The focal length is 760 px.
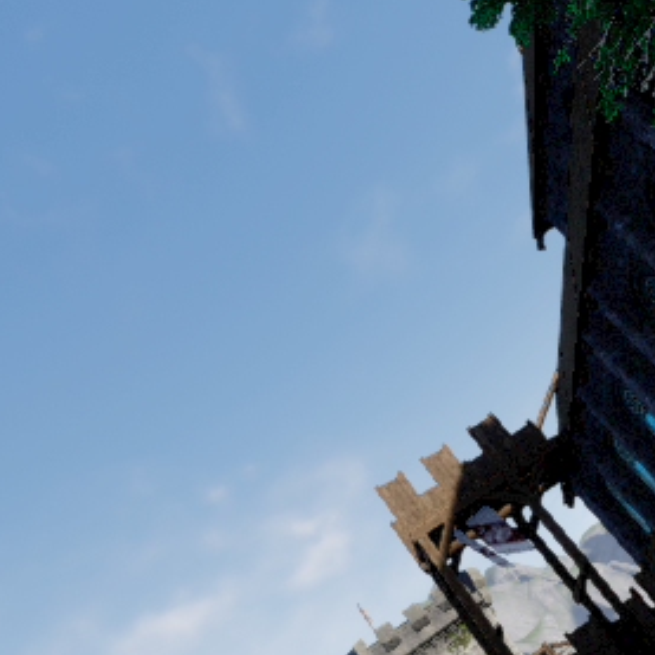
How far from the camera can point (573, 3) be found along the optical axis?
813 cm

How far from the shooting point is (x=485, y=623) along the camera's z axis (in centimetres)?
2256

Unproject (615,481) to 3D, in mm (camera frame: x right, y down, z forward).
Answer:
(9966, 5312, 24247)

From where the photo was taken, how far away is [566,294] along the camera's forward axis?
24223mm

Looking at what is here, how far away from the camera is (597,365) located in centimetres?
2227

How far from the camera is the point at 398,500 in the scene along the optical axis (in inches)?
1025

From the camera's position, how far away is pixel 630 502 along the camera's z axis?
23867 millimetres

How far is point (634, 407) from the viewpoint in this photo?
21.4m

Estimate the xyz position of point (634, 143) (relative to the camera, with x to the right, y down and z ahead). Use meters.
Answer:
(6.64, -3.94, 15.70)

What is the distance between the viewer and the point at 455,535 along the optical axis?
2553 cm

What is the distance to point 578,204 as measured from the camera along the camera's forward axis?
19.8 m
